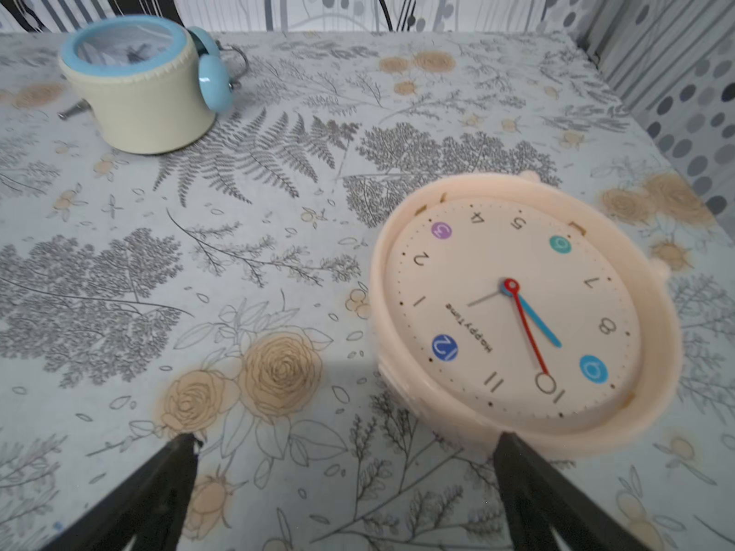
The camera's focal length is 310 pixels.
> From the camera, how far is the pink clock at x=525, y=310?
Approximately 0.137 m.
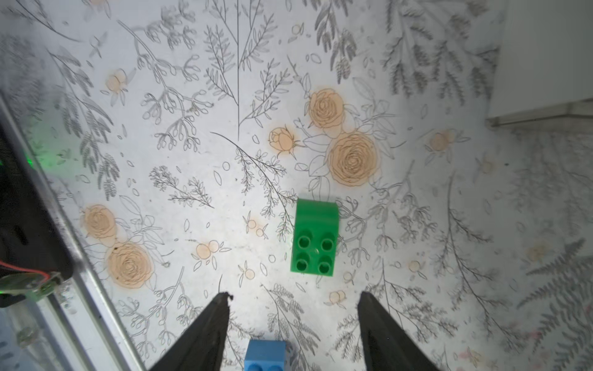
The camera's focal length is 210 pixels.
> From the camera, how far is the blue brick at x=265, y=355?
Approximately 0.168 m.
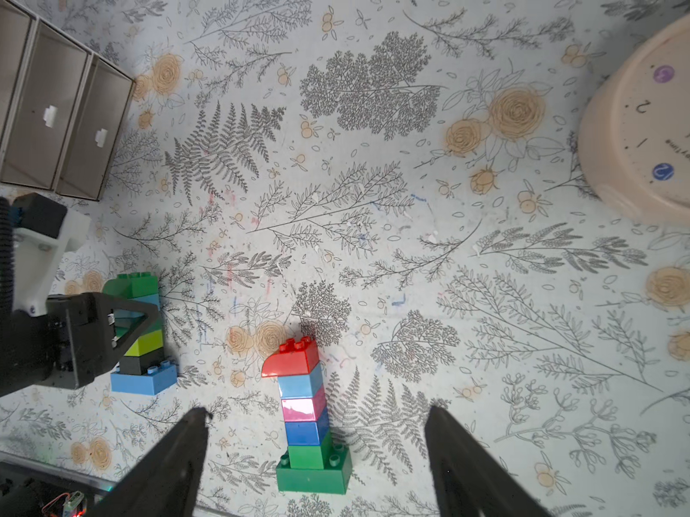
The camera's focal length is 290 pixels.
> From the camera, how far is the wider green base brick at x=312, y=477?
Approximately 0.252 m.
